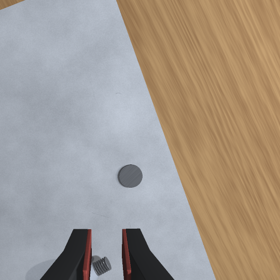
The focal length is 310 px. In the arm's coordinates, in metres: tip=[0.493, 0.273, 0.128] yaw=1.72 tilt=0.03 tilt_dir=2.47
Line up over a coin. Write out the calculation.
Coin: at (130, 176)
Spot straight below the gripper: (104, 175)
Offset right in the picture: about 0.023 m
Offset up in the picture: about 0.001 m
Picture right, in the arm's axes = (cos(yaw), sin(yaw)) = (cos(1.72), sin(1.72)) = (-0.149, 0.989)
Picture up, in the arm's axes = (-sin(yaw), cos(yaw)) = (-0.989, -0.149)
Move = offset right * picture right + offset up * picture up = 0.023 * (-0.149, 0.989) + 0.001 * (-0.989, -0.149) = (-0.004, 0.023) m
Target = tip + move = (0.493, 0.273) + (-0.004, 0.023) = (0.489, 0.296) m
Distance to move = sqrt((-0.004)^2 + 0.023^2) = 0.023 m
Lined up before the move (within 0.02 m)? 0.023 >= 0.02, so no
